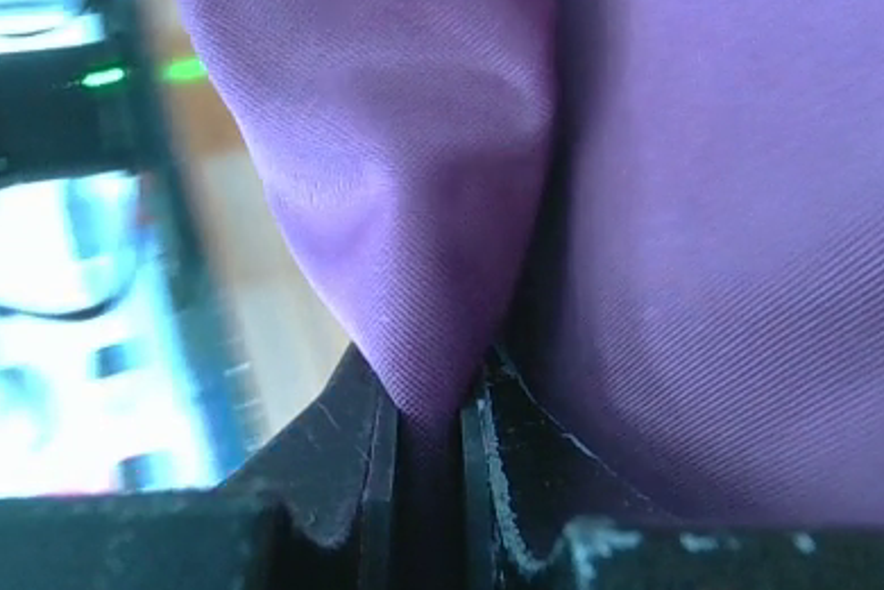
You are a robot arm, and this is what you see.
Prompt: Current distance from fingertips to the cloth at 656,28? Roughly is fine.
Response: ~0.07 m.

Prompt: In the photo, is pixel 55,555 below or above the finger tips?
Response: Below.

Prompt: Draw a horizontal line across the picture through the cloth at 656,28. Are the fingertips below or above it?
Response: Below.

